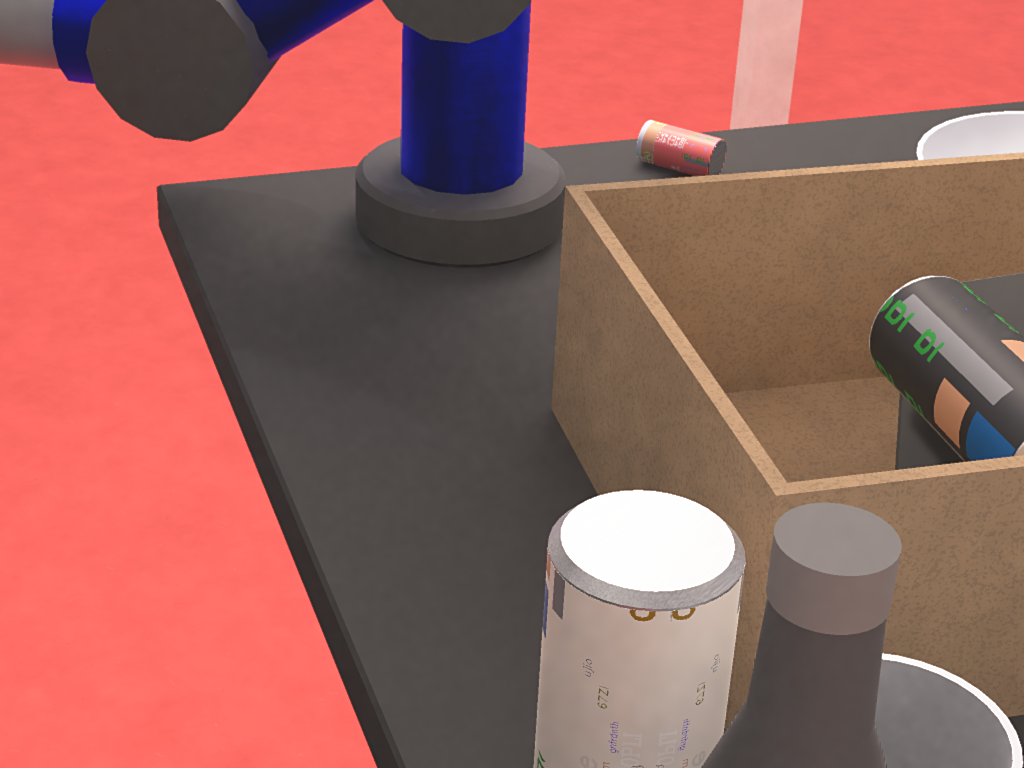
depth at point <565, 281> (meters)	0.899
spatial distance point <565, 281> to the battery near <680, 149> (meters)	0.307
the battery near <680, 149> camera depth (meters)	1.180
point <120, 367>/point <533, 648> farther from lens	point <120, 367>
